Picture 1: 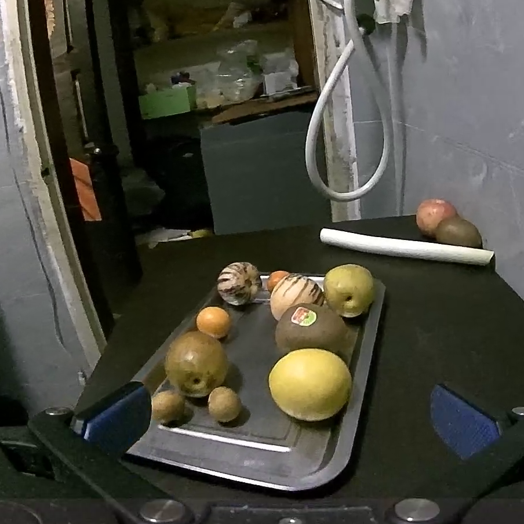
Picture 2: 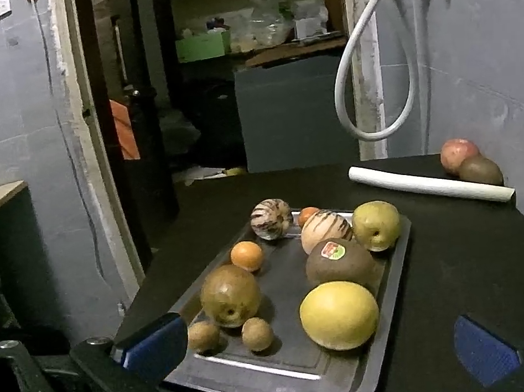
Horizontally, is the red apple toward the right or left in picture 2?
Right.

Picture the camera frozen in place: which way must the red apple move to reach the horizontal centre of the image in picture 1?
Left.

